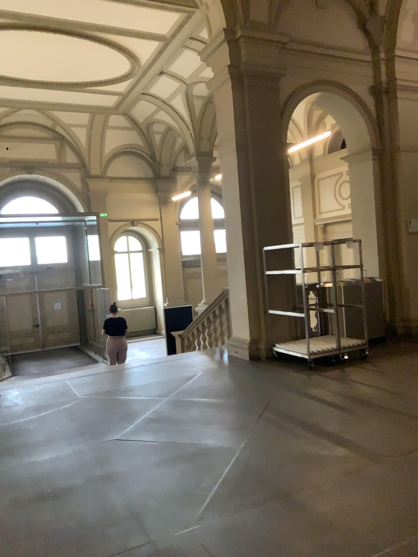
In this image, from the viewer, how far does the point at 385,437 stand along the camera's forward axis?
3.69 meters

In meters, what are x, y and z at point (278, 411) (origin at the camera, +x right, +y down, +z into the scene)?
(0.65, 1.28, 4.43)

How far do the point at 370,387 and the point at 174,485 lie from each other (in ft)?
8.82

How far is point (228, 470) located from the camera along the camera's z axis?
3.30 m

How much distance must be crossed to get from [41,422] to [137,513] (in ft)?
7.11

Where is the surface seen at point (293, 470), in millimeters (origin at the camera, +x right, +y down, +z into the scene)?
(583, 1339, 3229)

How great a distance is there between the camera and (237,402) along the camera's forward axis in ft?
15.7

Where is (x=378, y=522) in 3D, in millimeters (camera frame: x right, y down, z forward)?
(931, 1352, 2566)

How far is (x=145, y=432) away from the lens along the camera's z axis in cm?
414

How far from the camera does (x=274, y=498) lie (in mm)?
2879

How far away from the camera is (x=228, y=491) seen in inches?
118

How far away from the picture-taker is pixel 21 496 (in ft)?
10.4

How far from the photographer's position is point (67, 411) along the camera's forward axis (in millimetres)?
4902

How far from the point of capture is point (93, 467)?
139 inches
